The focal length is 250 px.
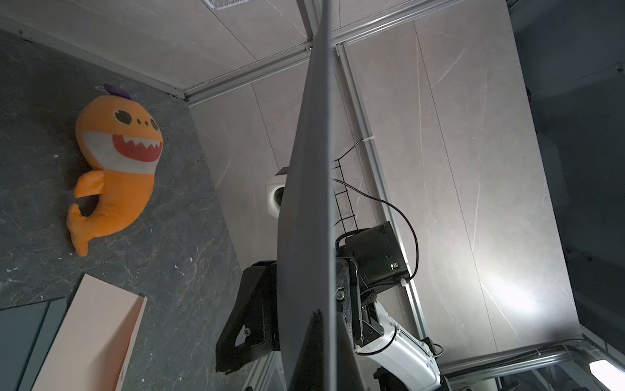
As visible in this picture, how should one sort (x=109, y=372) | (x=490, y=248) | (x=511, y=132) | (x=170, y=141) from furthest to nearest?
1. (x=490, y=248)
2. (x=511, y=132)
3. (x=170, y=141)
4. (x=109, y=372)

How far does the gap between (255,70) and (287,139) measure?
21.2cm

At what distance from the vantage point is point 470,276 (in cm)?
73.8

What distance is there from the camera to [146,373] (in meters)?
0.41

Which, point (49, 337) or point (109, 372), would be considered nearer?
point (49, 337)

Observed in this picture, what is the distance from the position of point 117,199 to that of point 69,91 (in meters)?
0.18

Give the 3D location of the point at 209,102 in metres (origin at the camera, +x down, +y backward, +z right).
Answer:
(-0.280, -0.801, -0.325)

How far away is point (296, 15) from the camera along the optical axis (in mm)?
575

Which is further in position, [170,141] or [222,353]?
[170,141]

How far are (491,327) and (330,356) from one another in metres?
0.94

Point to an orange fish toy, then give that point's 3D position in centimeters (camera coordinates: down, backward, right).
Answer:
(116,164), at (-4.4, -39.0, -29.6)

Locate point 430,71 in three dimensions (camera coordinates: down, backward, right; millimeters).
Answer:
(-338, -691, 346)

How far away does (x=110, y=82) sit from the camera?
0.49 meters

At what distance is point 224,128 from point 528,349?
1.16 m

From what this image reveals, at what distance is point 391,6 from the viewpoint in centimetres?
65.0

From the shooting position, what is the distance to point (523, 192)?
0.69 metres

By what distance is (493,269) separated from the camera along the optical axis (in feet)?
2.38

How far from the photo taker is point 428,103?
702 millimetres
